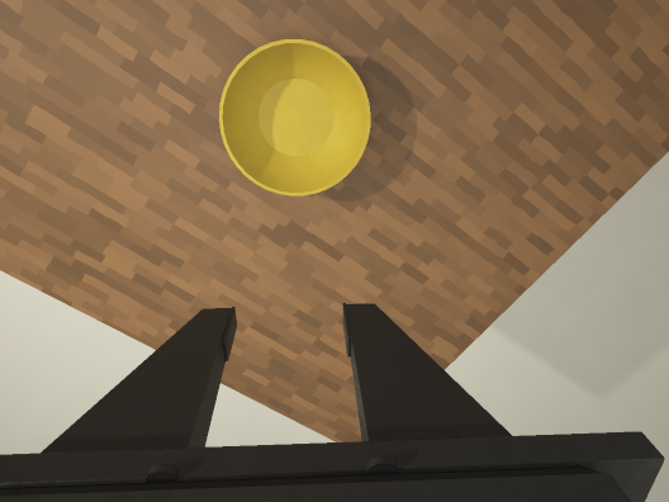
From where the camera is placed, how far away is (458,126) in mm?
415

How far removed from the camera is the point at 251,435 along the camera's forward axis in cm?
155.0

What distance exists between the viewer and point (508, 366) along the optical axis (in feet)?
4.869

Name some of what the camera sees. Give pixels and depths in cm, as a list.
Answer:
- bowl [294, 117]: 39.8 cm

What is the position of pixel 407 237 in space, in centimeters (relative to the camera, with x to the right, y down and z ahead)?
(7.9, -1.5, 46.1)

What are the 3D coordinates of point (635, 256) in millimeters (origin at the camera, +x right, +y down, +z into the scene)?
(928, 17, 1332)

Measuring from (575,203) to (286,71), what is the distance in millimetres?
331

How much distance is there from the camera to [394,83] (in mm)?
395

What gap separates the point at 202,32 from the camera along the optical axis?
366 mm

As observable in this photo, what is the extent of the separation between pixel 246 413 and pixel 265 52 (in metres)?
1.406

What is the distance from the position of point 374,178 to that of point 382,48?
0.395 feet

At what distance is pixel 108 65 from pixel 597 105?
1.527 feet

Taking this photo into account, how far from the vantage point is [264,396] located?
54.1 cm

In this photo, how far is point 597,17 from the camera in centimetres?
38.3

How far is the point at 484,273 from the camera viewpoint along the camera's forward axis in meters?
0.485
